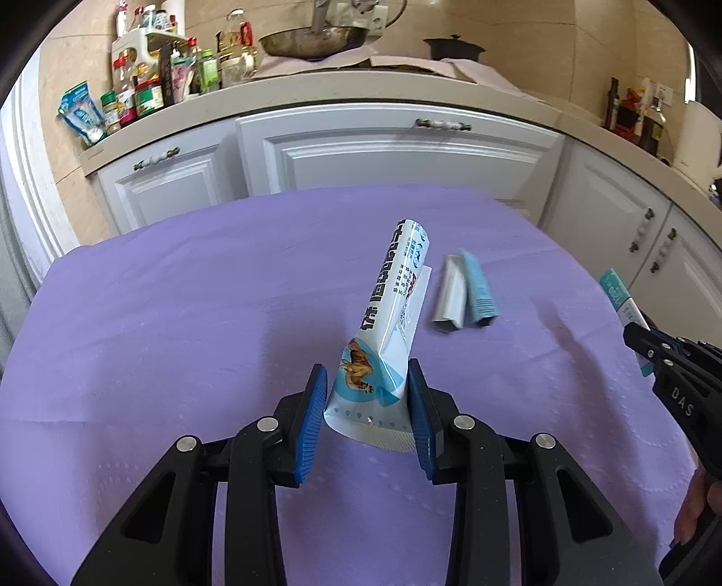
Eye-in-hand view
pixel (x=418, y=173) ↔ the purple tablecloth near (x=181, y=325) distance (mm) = 523
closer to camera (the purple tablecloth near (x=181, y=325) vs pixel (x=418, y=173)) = purple tablecloth near (x=181, y=325)
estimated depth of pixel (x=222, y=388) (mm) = 154
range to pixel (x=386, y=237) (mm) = 268
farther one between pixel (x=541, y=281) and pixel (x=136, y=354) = pixel (x=541, y=281)
